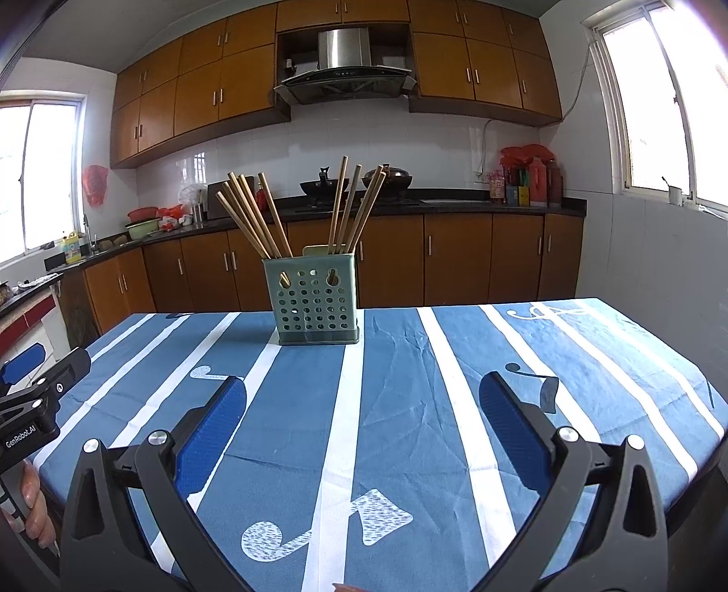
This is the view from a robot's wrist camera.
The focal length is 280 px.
Pick the farther one: the spot at pixel (285, 214) or the green perforated holder near (315, 301).
Options: the spot at pixel (285, 214) | the green perforated holder near (315, 301)
the spot at pixel (285, 214)
Who's farther from the camera here, the spot at pixel (452, 131) or the blue striped tablecloth near (400, 386)?
Options: the spot at pixel (452, 131) | the blue striped tablecloth near (400, 386)
the spot at pixel (452, 131)
Range to the spot at pixel (506, 160)?
Options: 3.15 metres | 1.75 metres | 0.97 metres
1.75 metres
What is the distance between the camera and the spot at pixel (300, 61)?
Options: 3.03 metres | 1.58 metres
1.58 metres
please estimate depth for the spot at pixel (548, 247)
Options: 1.50 metres | 2.31 metres
1.50 metres
Could you work out the distance between the green perforated holder near (315, 301) and the spot at pixel (250, 255)?
Options: 1.31 metres | 0.67 metres
1.31 metres
How far does the spot at pixel (250, 255) lie from the point of view of this shot?
Options: 0.76 metres | 1.56 metres | 1.09 metres | 2.23 metres
1.56 metres
What is the Euclidean distance between the spot at pixel (548, 247) and the blue striped tablecloth near (400, 386)?
Options: 0.85 metres | 6.75 metres | 3.38 metres | 1.69 metres
1.69 metres
